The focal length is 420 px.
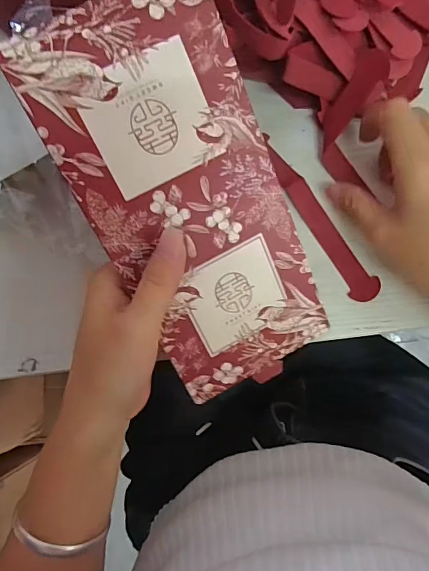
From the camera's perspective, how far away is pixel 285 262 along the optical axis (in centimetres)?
24.8

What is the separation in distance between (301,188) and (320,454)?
0.207 metres

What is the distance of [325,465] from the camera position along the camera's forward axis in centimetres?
31.8

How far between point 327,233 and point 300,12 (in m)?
0.130

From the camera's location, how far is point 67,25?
0.189 metres

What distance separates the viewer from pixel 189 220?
0.734 feet

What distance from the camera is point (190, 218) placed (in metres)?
0.224

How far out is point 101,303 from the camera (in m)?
0.222

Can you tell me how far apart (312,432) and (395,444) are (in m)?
0.079

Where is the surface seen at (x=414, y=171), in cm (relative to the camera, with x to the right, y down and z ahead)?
(10.6, -6.0, 22.1)

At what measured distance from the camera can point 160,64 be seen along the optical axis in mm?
199

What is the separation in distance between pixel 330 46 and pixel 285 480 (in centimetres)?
29.2

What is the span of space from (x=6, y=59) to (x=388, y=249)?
0.212m

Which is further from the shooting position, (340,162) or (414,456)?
(414,456)

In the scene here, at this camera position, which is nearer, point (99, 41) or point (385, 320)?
point (99, 41)

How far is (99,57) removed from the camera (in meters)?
0.193

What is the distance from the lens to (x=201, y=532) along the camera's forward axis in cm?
29.3

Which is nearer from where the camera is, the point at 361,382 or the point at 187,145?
the point at 187,145

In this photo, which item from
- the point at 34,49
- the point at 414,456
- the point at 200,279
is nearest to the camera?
the point at 34,49

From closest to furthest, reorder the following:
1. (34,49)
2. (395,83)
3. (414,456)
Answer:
(34,49) < (395,83) < (414,456)

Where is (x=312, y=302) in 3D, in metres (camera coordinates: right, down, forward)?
(0.062, 0.010, 0.263)

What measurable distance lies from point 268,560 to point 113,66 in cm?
29.0

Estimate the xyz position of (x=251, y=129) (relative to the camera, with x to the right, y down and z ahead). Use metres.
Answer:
(0.019, -0.081, 0.221)
